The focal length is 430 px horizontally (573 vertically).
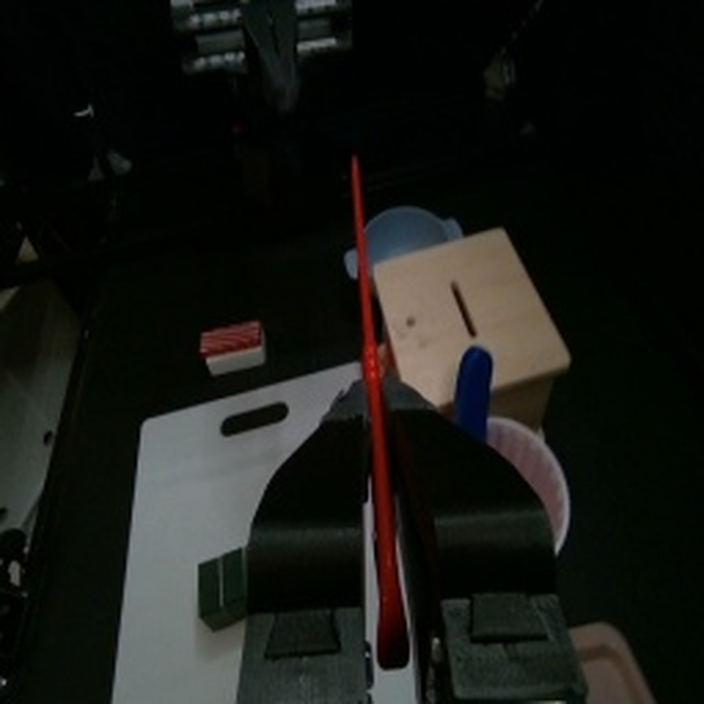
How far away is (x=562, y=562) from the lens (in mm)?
364

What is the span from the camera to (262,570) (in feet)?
0.209

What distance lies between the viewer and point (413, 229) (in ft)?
1.807

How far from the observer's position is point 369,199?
2.094 ft

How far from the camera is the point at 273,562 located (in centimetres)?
6.4

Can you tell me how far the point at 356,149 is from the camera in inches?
27.78

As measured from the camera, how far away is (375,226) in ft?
1.790

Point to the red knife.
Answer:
(367, 358)

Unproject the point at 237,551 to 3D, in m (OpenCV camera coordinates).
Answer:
(-0.101, 0.129, 0.371)

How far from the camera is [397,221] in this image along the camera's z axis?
0.551 m
